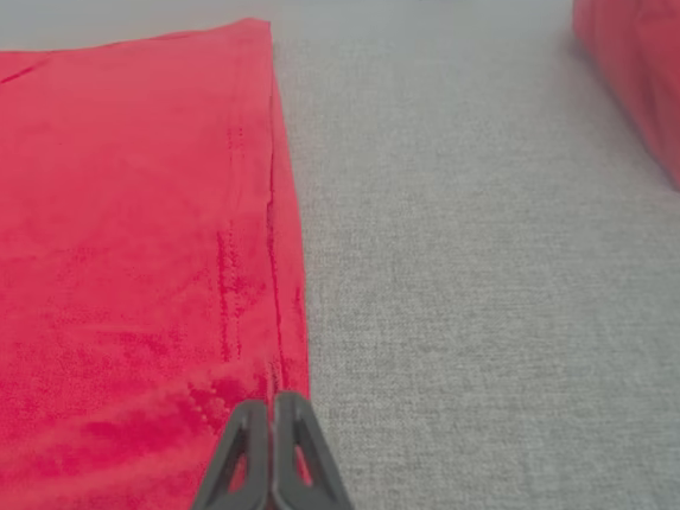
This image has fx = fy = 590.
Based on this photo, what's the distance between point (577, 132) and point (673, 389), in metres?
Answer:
roughly 0.126 m
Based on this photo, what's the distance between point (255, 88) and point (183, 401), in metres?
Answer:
roughly 0.172 m
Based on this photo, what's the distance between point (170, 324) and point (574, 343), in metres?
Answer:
roughly 0.120 m
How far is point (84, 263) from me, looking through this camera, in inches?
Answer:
roughly 7.6 in
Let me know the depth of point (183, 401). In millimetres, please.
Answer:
roughly 146 mm
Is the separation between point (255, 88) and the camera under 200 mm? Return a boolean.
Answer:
false
